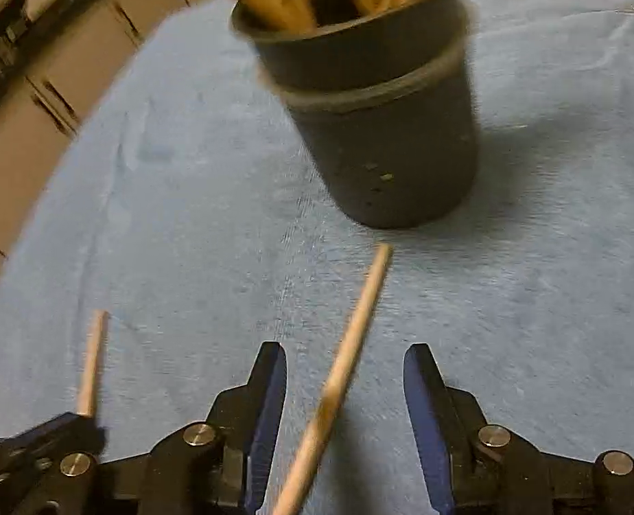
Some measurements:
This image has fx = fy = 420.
Prompt: Along the viewing direction, how far away is the spot at (441, 362)? Report lengths in cm.
Response: Approx. 14.5 centimeters

Prompt: Can you estimate how far the spot at (296, 426) is from the spot at (10, 266)? Report lengths in cm.
Response: Approx. 31.9 centimeters

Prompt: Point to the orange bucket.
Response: There isn't an orange bucket in this view.

